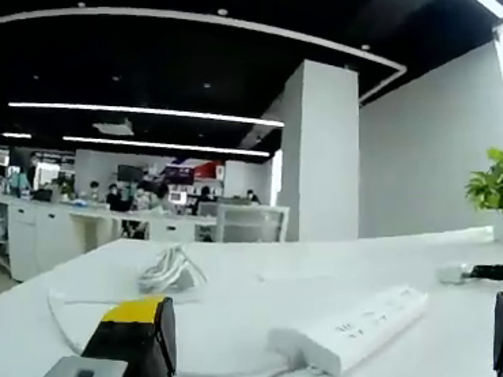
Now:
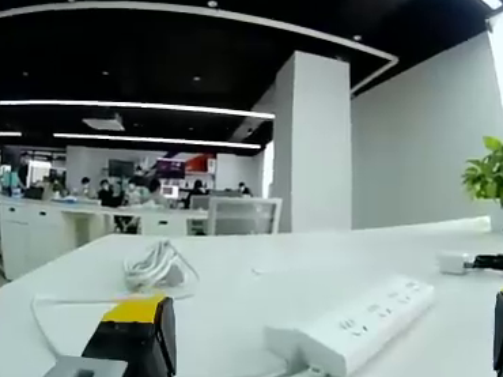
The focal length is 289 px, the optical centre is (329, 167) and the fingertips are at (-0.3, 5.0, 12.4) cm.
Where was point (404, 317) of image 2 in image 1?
[398, 323]
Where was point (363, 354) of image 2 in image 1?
[358, 355]
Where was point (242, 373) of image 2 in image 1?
[244, 368]
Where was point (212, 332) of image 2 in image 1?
[217, 331]
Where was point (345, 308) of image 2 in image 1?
[344, 313]
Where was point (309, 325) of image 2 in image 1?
[309, 327]
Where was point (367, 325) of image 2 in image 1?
[363, 329]
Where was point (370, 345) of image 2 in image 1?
[365, 347]
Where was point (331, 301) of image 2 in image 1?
[331, 306]
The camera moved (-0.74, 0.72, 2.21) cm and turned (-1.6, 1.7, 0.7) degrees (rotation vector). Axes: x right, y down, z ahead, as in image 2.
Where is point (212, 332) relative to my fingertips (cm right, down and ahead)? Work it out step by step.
In image 1: (217, 331)
Lens distortion: too large to triangulate
Depth: about 24.0 cm
Right of the camera: about -11.7 cm
Down from the camera: about 16.7 cm
Offset = (right, down, depth) - fingertips = (-11.7, 16.7, 24.0) - (-0.3, 5.0, 12.4) = (-11.4, 11.7, 11.6) cm
Between the fingers? no
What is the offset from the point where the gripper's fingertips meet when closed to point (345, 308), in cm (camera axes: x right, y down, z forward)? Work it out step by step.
In image 1: (344, 313)
Lens distortion: too large to triangulate
Depth: about 26.1 cm
Right of the camera: about 1.7 cm
Down from the camera: about 13.9 cm
Offset = (right, down, depth) - fingertips = (1.7, 13.9, 26.1) - (-0.3, 5.0, 12.4) = (2.0, 8.9, 13.7) cm
Between the fingers? no
